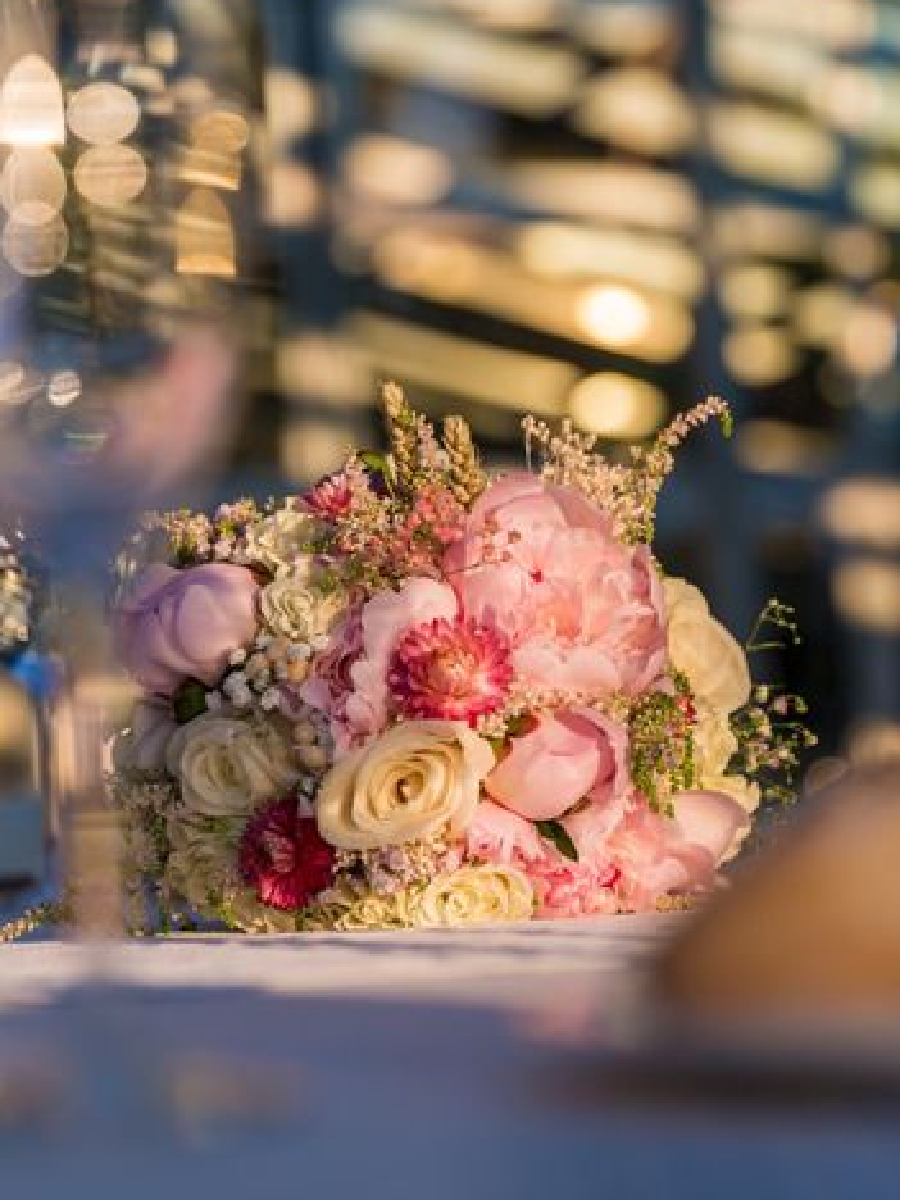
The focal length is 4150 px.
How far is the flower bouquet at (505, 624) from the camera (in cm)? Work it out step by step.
Endpoints: (113, 742), (809, 742)
Physical size ≈ 24.0 cm
Size in pixels = 809 - 113 = 696 px
Distance from the camera = focal length × physical size / size in pixels = 4150 × 24.0 / 696 = 143.1 cm
